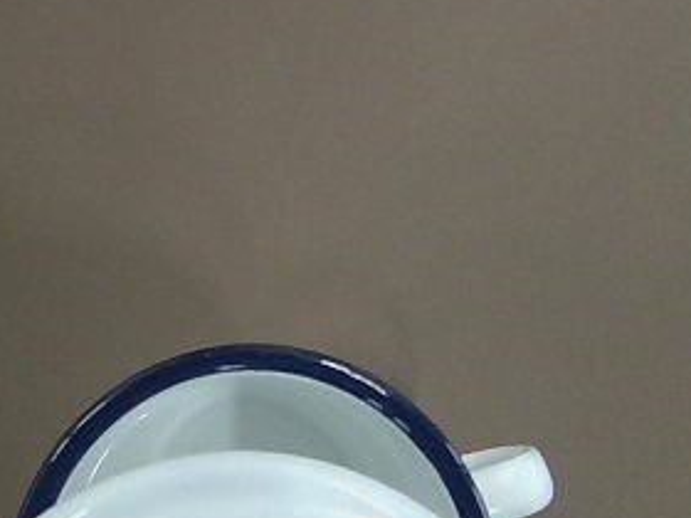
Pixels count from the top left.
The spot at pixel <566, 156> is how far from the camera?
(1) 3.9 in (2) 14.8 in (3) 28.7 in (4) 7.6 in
2
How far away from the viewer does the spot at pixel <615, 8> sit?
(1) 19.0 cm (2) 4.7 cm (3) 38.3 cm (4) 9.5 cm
3
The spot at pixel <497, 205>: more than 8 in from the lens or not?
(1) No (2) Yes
2
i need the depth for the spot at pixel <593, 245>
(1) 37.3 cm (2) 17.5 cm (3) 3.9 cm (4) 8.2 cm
1
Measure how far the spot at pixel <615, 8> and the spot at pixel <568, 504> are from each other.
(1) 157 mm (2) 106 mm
1
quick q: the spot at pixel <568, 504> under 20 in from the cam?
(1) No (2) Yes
2
